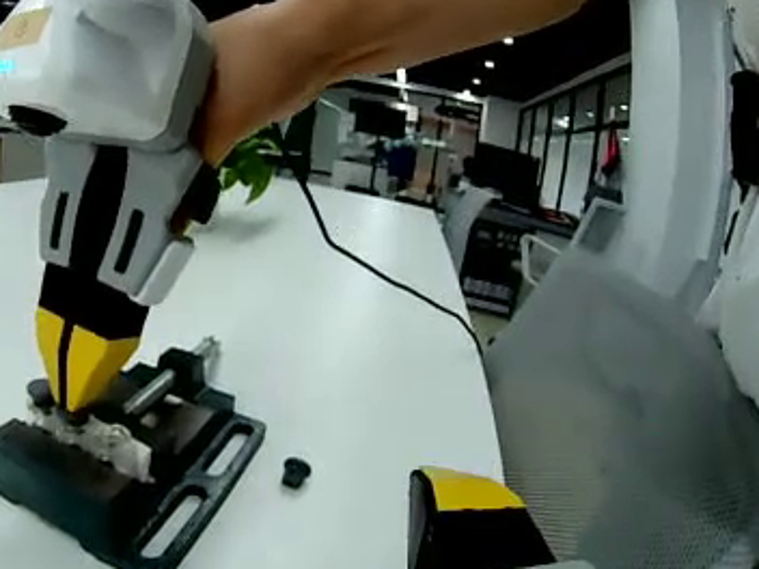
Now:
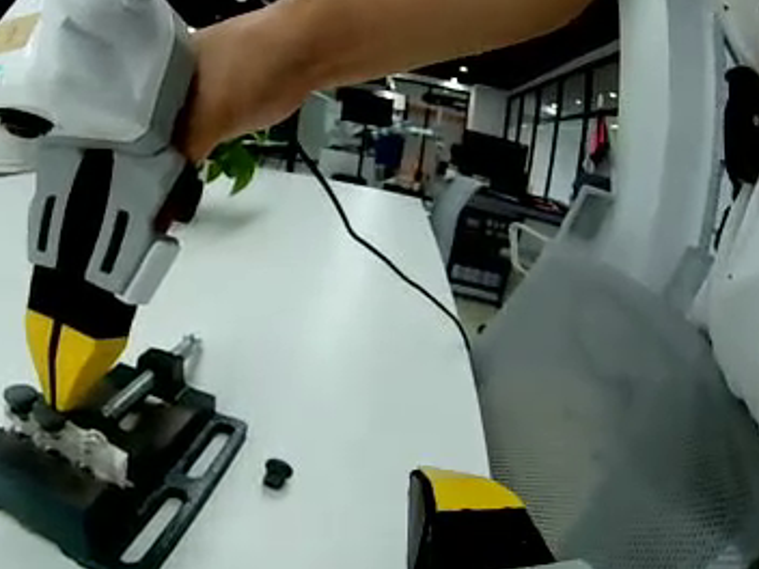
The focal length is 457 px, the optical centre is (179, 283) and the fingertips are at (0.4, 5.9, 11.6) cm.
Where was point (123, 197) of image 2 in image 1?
[138, 195]
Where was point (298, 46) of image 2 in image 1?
[315, 38]
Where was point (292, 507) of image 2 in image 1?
[309, 506]
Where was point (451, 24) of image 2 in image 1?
[461, 15]
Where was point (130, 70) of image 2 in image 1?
[147, 65]
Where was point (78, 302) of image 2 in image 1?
[90, 302]
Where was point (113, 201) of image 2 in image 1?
[127, 199]
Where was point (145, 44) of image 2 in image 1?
[162, 38]
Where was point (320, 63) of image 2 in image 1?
[336, 56]
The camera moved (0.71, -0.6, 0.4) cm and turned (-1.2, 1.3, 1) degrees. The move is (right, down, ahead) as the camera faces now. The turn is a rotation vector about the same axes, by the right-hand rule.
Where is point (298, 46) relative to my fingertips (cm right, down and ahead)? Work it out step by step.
In image 1: (315, 38)
Lens distortion: too large to triangulate
Depth ≈ 17.2 cm
Right of the camera ≈ 5.1 cm
Down from the camera ≈ -10.2 cm
Offset = (right, down, depth) - fingertips = (5.1, -10.2, 17.2) - (0.4, 5.9, 11.6) = (4.7, -16.1, 5.6) cm
Between the fingers? no
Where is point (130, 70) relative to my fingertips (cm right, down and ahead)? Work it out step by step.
In image 1: (147, 65)
Lens distortion: too large to triangulate
Depth ≈ 14.4 cm
Right of the camera ≈ -1.7 cm
Down from the camera ≈ -7.3 cm
Offset = (right, down, depth) - fingertips = (-1.7, -7.3, 14.4) - (0.4, 5.9, 11.6) = (-2.1, -13.2, 2.8) cm
Between the fingers? no
